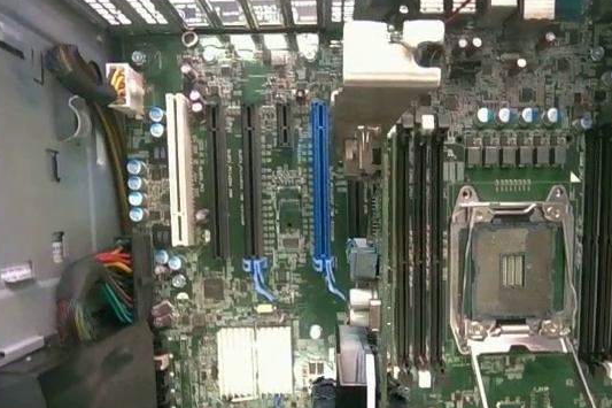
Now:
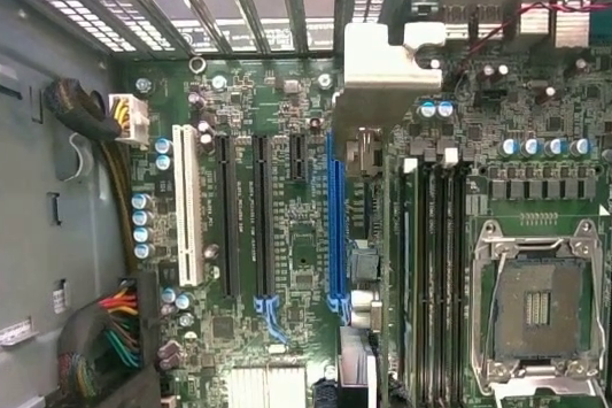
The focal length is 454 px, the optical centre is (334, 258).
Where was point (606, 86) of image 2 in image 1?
[575, 59]
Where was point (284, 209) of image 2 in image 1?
[271, 176]
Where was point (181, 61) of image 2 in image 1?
[175, 35]
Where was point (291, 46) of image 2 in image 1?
[277, 21]
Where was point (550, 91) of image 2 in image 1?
[521, 62]
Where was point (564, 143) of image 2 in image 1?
[536, 112]
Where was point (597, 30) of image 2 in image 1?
[565, 5]
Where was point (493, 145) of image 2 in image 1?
[468, 115]
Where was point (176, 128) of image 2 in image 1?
[169, 97]
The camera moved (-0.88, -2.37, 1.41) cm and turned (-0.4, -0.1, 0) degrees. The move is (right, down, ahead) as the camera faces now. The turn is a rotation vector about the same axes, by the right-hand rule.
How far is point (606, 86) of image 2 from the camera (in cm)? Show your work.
In image 1: (575, 59)
Lens distortion: small
Without the rotation = (575, 59) rotated by (0.4, 0.1, 0) degrees = (577, 55)
Parallax in y = 55 − 86 = -31 px
Pixels from centre = 55 − 258 = -203 px
Depth = (focal length × move down − pixels from centre × move ahead) ÷ parallax = (454 × (-2.37) − (-203) × 1.41) ÷ (-31) = (-1075.98 − (-286.23)) ÷ (-31) = -789.75 ÷ (-31) = 25.5 cm
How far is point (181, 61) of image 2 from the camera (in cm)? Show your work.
In image 1: (175, 35)
Lens distortion: small
Without the rotation = (175, 35) rotated by (0.4, 0.1, 0) degrees = (175, 31)
Parallax in y = 31 − 61 = -30 px
Pixels from centre = 31 − 258 = -227 px
Depth = (focal length × move down − pixels from centre × move ahead) ÷ parallax = (454 × (-2.37) − (-227) × 1.41) ÷ (-30) = (-1075.98 − (-320.07)) ÷ (-30) = -755.91 ÷ (-30) = 25.2 cm
